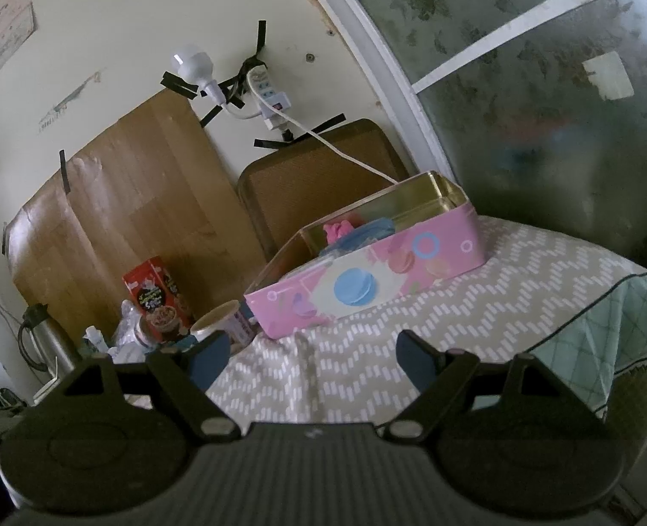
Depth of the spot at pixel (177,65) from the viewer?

49.8 cm

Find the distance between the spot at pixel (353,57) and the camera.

63.0 cm

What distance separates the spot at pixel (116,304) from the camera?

67.2 cm

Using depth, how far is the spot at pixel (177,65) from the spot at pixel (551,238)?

68.4 cm

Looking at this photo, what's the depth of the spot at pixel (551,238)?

27.1 cm

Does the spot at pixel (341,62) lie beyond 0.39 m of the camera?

yes

